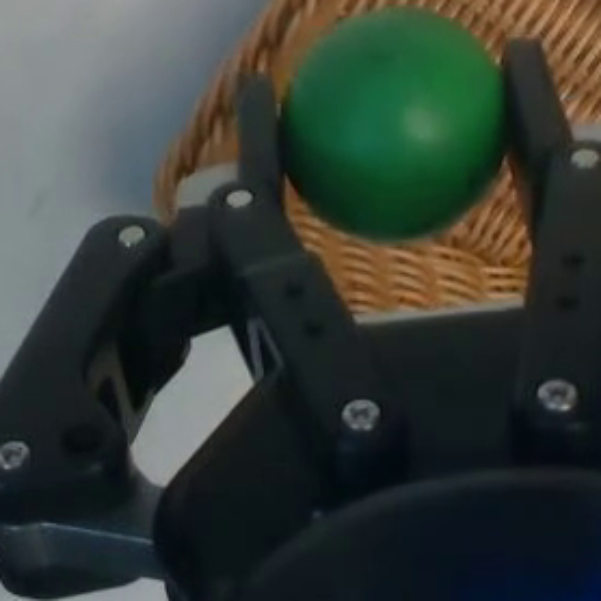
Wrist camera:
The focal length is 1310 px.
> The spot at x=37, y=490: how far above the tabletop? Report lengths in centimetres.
30.1
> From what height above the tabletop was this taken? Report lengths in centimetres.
40.9
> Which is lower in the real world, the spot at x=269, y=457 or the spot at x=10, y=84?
spot at x=10, y=84
